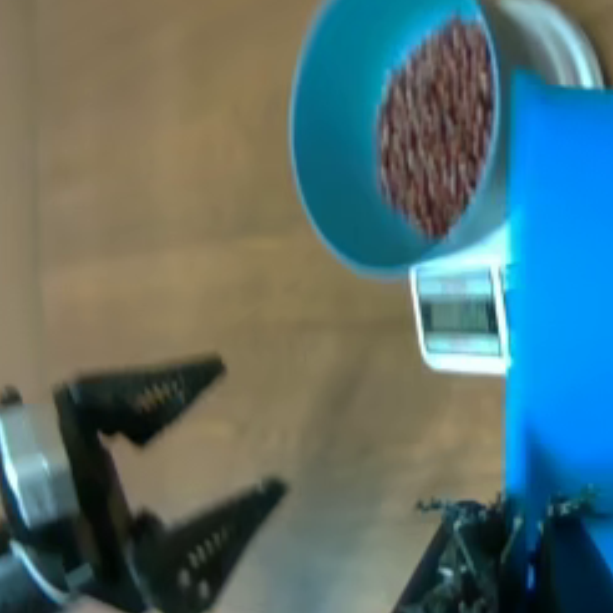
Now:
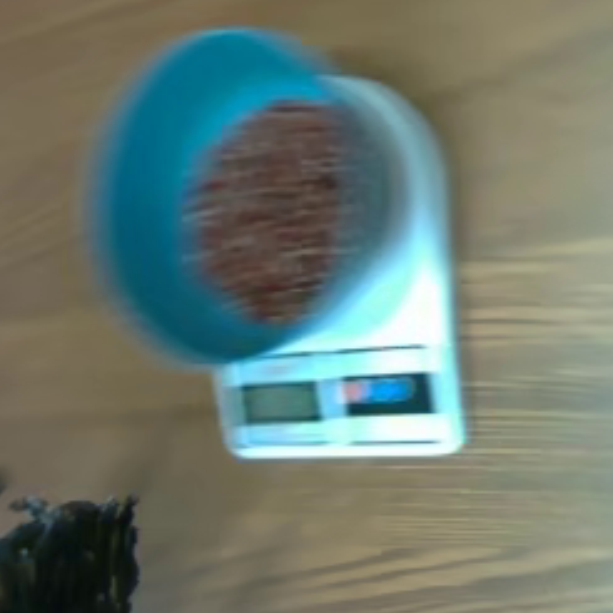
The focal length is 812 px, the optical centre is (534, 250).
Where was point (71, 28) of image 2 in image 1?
out of view
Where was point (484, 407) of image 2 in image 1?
out of view
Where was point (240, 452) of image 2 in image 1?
[429, 361]
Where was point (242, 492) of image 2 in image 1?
[432, 399]
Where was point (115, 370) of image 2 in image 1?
[333, 281]
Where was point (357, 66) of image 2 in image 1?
out of view
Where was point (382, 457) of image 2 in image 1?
hidden
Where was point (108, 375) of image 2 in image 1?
[327, 285]
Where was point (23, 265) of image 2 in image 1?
[267, 187]
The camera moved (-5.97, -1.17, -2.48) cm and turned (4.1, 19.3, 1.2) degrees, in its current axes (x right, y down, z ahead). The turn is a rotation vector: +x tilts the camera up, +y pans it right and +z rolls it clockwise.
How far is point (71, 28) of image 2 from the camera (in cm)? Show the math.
Same point in image 1: out of view, so can't triangulate
Estimated depth ≈ 57.8 cm
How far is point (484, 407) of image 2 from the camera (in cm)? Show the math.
Same point in image 1: out of view, so can't triangulate
Estimated depth ≈ 45.4 cm
